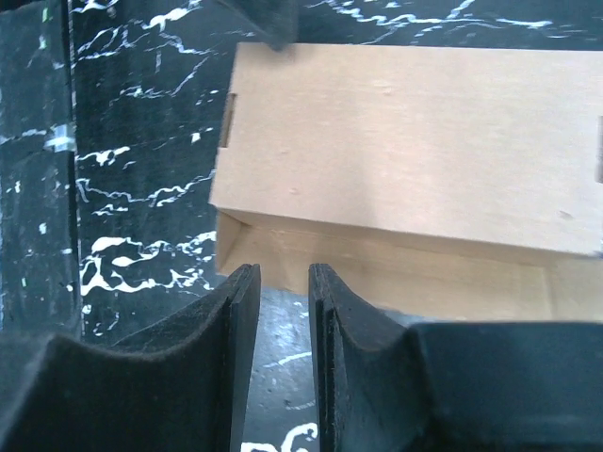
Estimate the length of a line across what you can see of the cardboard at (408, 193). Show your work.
Actual span ≈ 13.7 cm
Edges: (405, 312), (412, 47)
Span in the image = sqrt((412 - 405)^2 + (312 - 47)^2) = 265 px
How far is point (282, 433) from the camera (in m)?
0.223
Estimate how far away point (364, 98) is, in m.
0.181
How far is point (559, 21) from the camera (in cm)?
21.7
